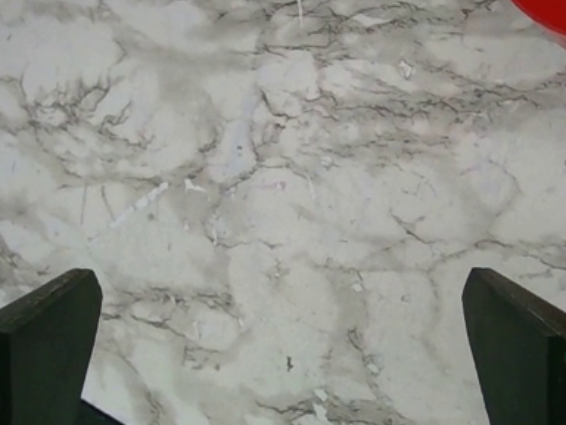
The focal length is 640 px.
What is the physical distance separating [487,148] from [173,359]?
0.245m

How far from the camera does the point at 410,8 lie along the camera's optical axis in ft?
1.133

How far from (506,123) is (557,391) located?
24.8cm

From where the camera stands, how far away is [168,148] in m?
0.432

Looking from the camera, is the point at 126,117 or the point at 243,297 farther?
the point at 126,117

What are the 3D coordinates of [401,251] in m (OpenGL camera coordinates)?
(0.065, -0.021, -0.349)

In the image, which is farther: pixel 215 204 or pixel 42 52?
pixel 42 52

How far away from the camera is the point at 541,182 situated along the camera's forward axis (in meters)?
0.312

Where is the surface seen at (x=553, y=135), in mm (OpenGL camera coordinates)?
(133, 38, -309)

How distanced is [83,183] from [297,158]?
0.179 meters

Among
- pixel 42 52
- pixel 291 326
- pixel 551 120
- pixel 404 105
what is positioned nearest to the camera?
pixel 551 120

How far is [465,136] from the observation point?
0.331m

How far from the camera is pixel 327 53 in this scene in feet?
1.218

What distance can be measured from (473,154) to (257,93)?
0.459 ft

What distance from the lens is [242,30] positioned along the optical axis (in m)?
0.401

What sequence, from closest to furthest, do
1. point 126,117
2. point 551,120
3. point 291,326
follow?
point 551,120, point 291,326, point 126,117

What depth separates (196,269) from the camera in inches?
16.53

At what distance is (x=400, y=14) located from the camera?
1.144 ft

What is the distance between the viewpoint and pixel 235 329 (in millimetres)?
405

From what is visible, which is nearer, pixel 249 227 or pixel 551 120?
pixel 551 120

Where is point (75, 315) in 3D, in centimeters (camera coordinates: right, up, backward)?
(-4.3, -2.1, -13.5)

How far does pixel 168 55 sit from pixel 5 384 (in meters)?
0.354

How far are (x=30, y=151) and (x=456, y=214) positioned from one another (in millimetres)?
335
